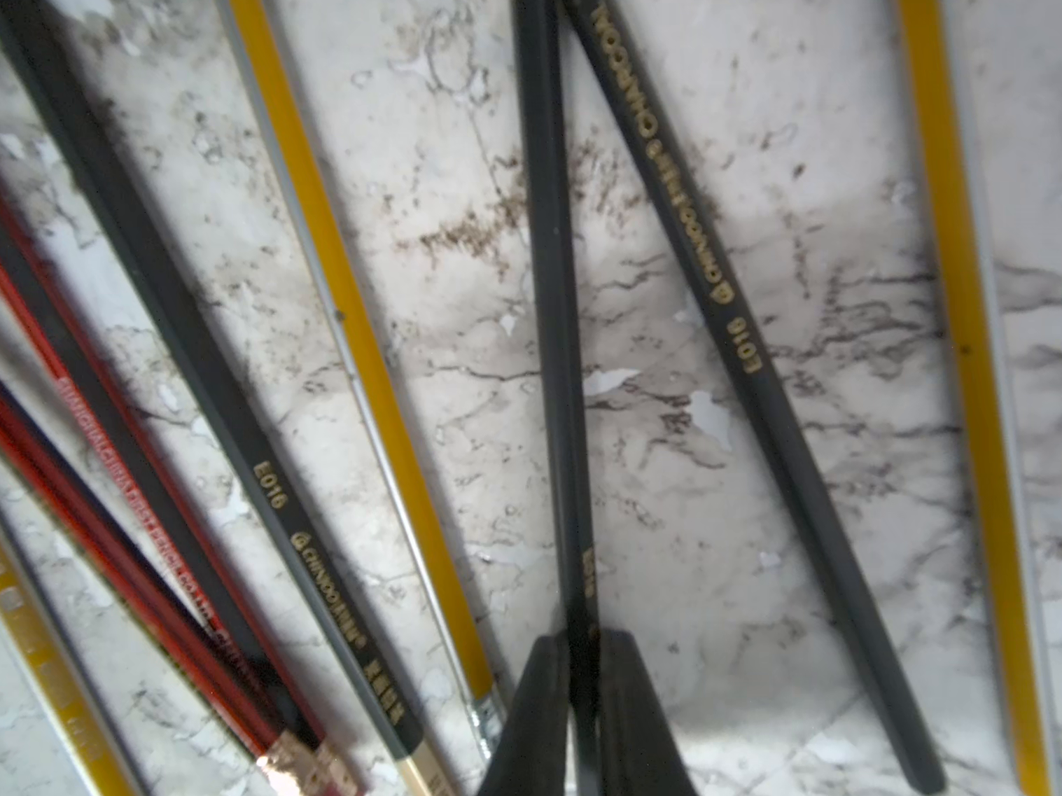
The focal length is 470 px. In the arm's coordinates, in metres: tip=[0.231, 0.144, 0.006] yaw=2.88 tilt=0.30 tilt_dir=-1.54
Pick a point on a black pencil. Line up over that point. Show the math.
Black pencil: at (612, 52)
Going straight down, the gripper lands at: (574, 666)
Offset right in the picture ≈ 0.005 m
Offset up in the picture ≈ 0.104 m
Picture right, in the arm's axes = (cos(yaw), sin(yaw)) = (cos(2.88), sin(2.88)) = (-0.966, 0.259)
Picture up, in the arm's axes = (-sin(yaw), cos(yaw)) = (-0.259, -0.966)
Move = offset right · picture right + offset up · picture up = 0.005 · (-0.966, 0.259) + 0.104 · (-0.259, -0.966) = (-0.032, -0.099) m
New position = tip + move = (0.231, 0.144) + (-0.032, -0.099) = (0.199, 0.045) m
Distance to move = √((-0.032)² + (-0.099)²) = 0.104 m
Lined up before moving (within 0.02 m)? 0.104 ≥ 0.02, so no
